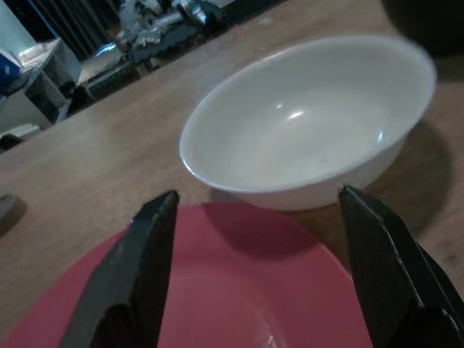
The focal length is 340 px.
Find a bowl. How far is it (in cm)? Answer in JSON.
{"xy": [306, 133], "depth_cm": 22.5}
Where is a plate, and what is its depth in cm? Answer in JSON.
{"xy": [214, 307], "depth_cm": 16.5}
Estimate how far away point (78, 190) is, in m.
0.33
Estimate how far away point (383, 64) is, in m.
0.20
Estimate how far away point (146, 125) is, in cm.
38.0
